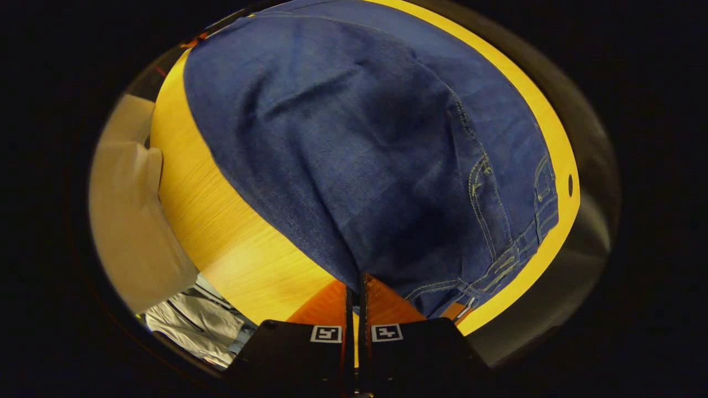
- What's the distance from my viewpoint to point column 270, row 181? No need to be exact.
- In this image, the depth of point column 270, row 181 is roughly 10 cm.
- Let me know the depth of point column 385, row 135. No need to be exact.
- The distance from the camera to point column 385, row 135 is 10 cm.
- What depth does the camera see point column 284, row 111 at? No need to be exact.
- Point column 284, row 111 lies at roughly 9 cm from the camera.
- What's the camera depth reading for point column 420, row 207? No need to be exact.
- From where the picture was taken, point column 420, row 207 is about 11 cm away.
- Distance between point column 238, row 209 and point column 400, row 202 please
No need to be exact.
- Taking depth into account, point column 238, row 209 and point column 400, row 202 are 11 cm apart.
